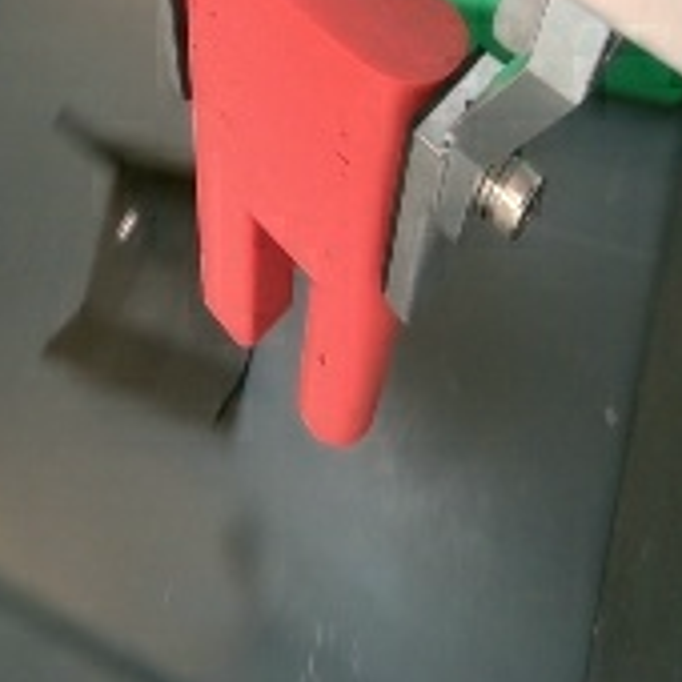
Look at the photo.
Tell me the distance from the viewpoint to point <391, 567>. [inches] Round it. About 14in.
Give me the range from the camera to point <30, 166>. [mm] About 424mm.
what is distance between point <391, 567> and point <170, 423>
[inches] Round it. About 6in.
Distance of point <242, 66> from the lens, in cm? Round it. About 13cm.
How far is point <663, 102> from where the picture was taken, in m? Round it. About 0.35m.
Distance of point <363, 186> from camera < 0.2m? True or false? True.
